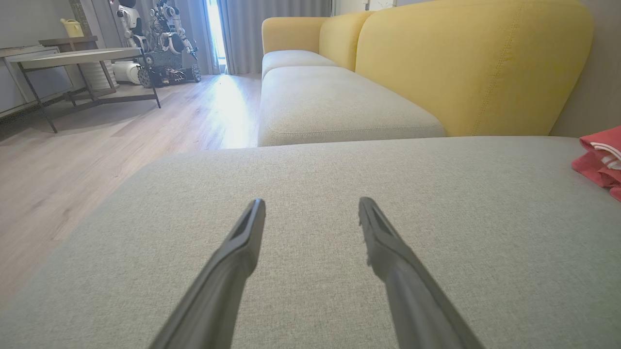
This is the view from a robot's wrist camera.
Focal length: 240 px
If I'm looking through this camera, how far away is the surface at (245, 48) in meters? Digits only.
3.30
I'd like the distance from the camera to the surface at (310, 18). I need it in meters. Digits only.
2.51
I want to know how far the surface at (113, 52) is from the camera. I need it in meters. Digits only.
1.55
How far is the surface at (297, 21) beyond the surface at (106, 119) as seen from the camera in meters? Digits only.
0.75
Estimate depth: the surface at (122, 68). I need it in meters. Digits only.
2.71
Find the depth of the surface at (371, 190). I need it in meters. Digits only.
0.32
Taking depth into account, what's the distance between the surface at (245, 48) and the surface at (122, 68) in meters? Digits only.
1.53
